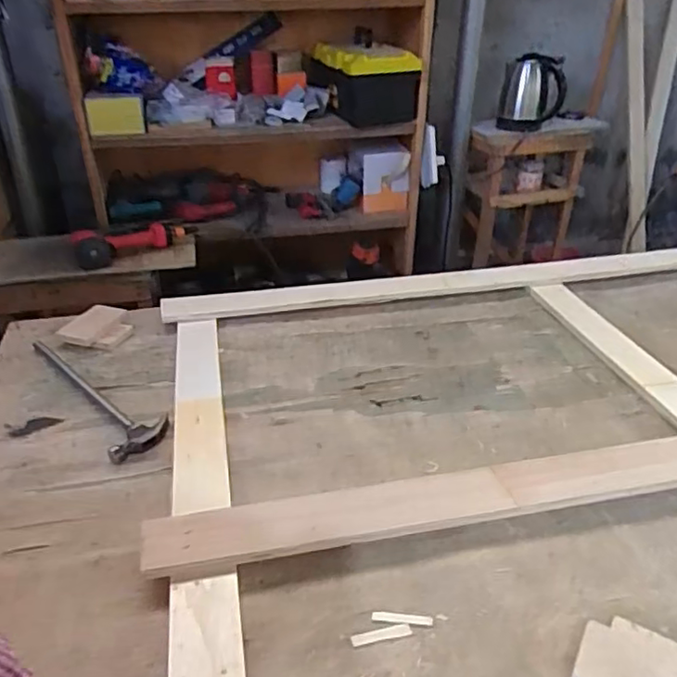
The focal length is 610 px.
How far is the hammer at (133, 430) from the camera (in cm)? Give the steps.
Edges: (32, 345), (169, 424)
Actual size parallel to the image plane ≈ 25.1 cm
Size in pixels = sqrt((169 - 32)^2 + (424 - 345)^2) = 158 px
Depth = focal length * actual size / size in pixels = 610 * 25.1 / 158 = 96.9 cm
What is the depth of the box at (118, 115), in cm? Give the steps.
Edges: (86, 116), (145, 116)
Actual size parallel to the image plane ≈ 17.1 cm
Size in pixels = 145 - 86 = 59 px
Depth = focal length * actual size / size in pixels = 610 * 17.1 / 59 = 176.8 cm
